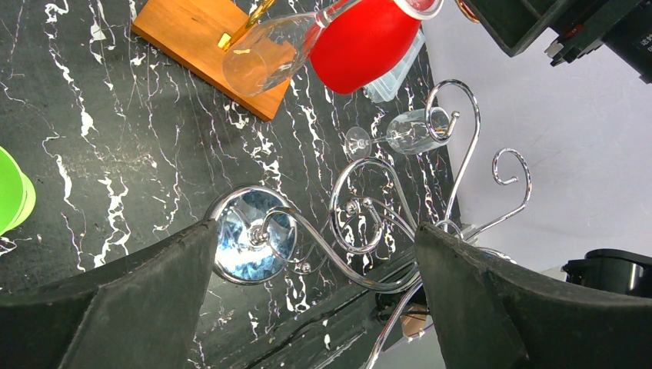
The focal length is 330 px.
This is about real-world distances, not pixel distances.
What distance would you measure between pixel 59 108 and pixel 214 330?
1.090ft

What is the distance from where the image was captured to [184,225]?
17.28 inches

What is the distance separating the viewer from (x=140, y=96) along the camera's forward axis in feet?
1.359

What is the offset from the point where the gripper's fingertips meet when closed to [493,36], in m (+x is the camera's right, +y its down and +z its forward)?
(0.114, -0.115, 0.062)

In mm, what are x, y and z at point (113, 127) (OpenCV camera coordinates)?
(-248, -73, 395)

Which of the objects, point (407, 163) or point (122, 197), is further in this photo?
point (407, 163)

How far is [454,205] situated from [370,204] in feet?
1.045

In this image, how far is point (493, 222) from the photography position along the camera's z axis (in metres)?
0.811

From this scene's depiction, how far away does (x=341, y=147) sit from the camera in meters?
0.615

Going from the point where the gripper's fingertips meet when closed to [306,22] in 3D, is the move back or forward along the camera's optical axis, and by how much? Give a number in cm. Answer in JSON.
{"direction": "forward", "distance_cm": 11.1}

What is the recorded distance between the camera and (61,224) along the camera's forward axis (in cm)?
36.1

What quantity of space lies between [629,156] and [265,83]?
2.174 ft

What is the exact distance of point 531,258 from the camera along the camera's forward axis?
77.3cm

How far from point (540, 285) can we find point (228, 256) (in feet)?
1.375

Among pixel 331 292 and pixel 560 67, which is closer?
pixel 331 292

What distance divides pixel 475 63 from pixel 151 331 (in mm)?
834

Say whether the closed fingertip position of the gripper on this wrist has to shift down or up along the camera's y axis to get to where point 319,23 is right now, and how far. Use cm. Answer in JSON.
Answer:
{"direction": "up", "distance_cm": 14.4}

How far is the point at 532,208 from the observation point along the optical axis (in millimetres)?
739

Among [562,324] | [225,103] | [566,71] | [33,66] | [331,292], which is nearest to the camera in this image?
[562,324]

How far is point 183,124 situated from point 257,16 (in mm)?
170

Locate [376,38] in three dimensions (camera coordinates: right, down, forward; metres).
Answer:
(0.053, -0.140, 0.311)

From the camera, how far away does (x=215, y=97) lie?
18.65 inches

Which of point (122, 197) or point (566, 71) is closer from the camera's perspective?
point (122, 197)

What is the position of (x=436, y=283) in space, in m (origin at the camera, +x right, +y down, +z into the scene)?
(0.043, 0.036, 0.123)

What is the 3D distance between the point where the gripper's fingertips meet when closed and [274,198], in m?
0.360

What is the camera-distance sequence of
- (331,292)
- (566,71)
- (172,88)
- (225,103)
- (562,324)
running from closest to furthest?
(562,324), (172,88), (225,103), (331,292), (566,71)

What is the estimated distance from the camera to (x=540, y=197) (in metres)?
0.717
